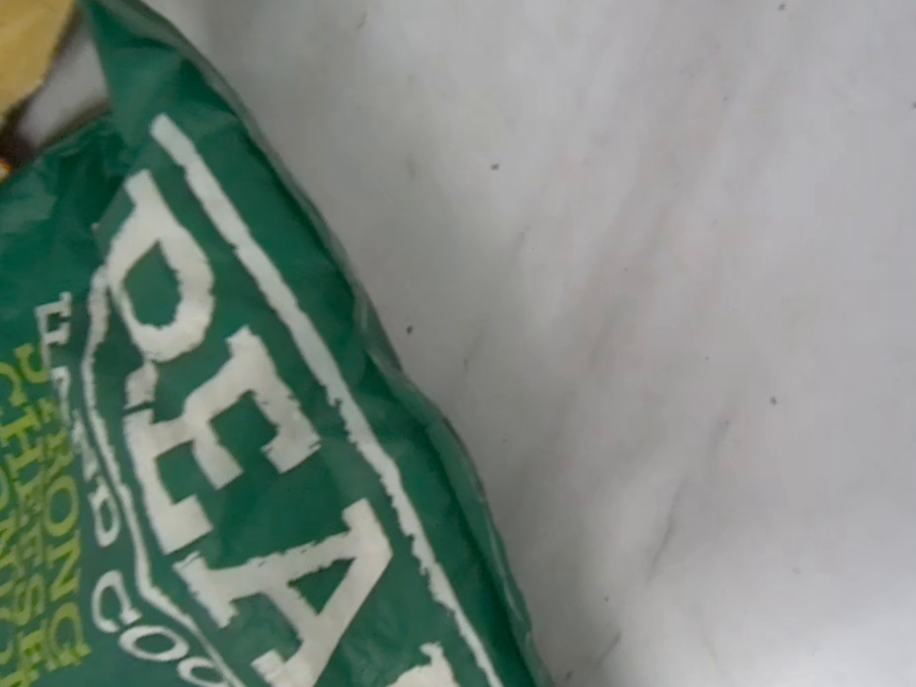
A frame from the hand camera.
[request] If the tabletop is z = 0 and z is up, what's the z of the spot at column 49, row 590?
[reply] Its height is 24 millimetres.
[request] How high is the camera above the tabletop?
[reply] The camera is at 118 millimetres.
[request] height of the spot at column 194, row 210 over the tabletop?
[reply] Its height is 24 millimetres.
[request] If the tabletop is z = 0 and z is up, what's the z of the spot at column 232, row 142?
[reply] It's 22 millimetres up.
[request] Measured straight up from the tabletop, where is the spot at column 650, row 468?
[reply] It's 0 millimetres up.
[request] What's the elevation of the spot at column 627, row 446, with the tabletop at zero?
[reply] Its height is 0 millimetres.
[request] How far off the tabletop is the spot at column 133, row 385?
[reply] It's 24 millimetres up.
